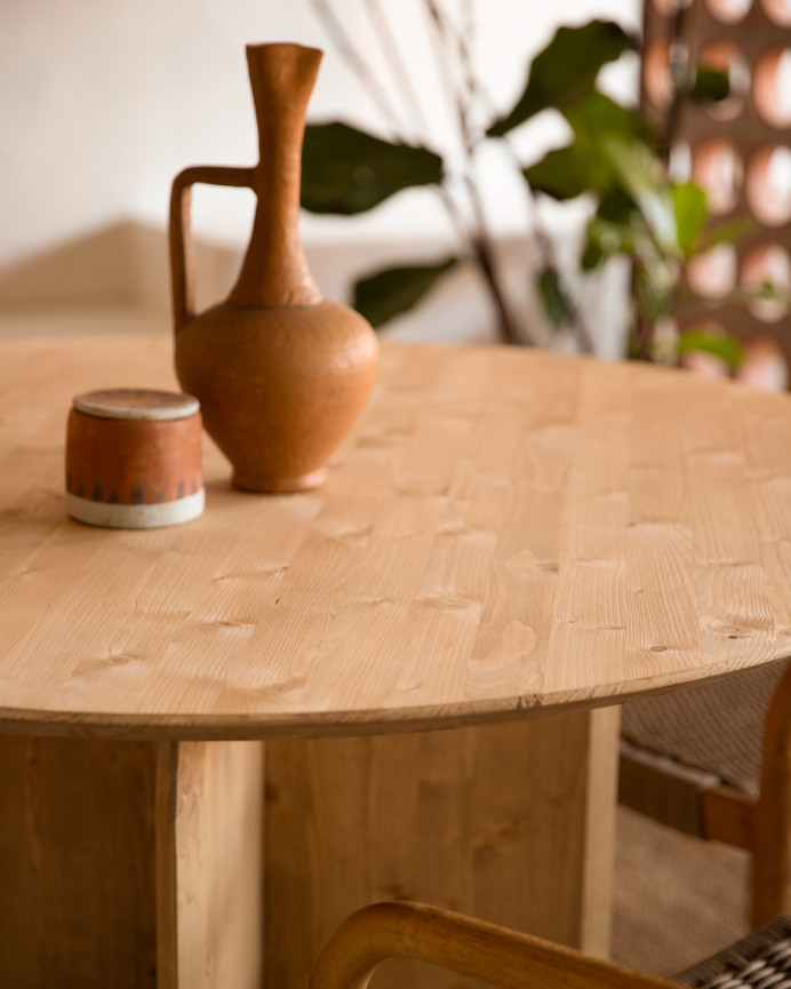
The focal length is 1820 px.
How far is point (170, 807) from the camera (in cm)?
119.4
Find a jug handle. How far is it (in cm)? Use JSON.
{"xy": [185, 234], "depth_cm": 134.0}
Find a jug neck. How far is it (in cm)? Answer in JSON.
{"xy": [279, 177], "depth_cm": 127.9}
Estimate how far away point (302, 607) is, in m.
1.13
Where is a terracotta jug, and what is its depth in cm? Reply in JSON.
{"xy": [273, 309], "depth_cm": 128.4}
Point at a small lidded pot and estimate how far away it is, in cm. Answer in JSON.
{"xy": [134, 459], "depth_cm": 121.2}
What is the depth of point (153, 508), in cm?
123.4
